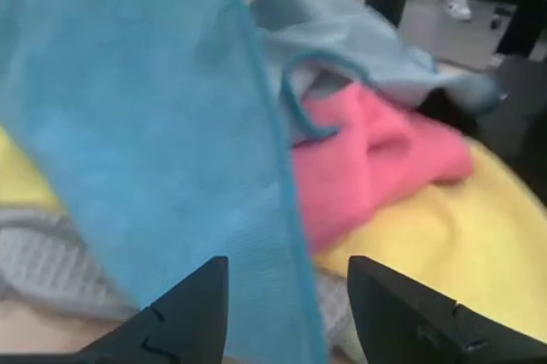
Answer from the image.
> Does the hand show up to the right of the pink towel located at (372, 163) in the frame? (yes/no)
No
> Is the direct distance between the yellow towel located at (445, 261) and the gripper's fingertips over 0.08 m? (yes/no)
Yes
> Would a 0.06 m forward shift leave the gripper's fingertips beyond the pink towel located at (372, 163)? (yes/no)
No
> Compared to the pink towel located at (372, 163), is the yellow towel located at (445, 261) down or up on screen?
down
